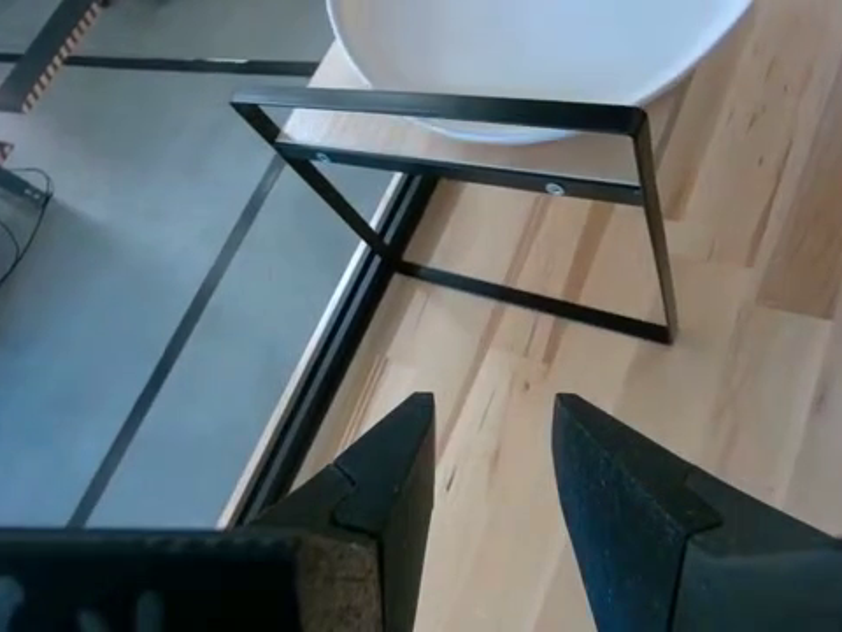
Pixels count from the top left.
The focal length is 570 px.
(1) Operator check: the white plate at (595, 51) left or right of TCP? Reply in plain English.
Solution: Horizontally, the white plate at (595, 51) is offset from the gripper to the right.
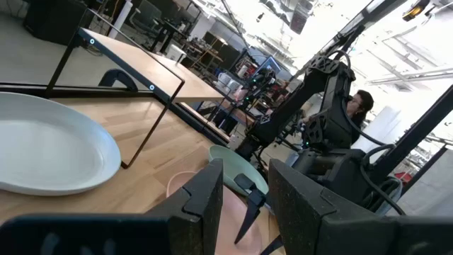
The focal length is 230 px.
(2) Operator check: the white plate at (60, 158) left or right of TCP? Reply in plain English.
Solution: Horizontally, the white plate at (60, 158) is offset from the gripper to the left.
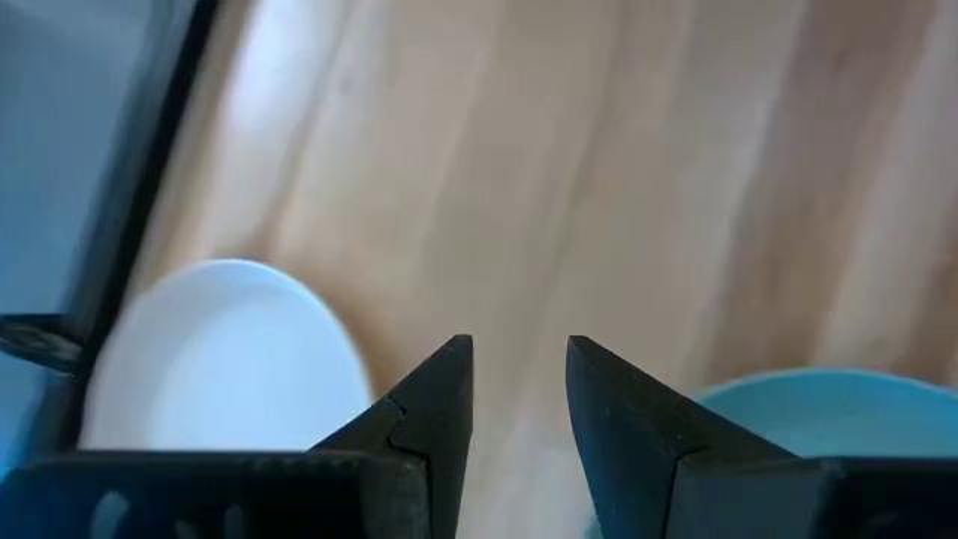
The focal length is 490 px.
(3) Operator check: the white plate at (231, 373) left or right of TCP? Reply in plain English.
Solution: Horizontally, the white plate at (231, 373) is offset from the gripper to the left.
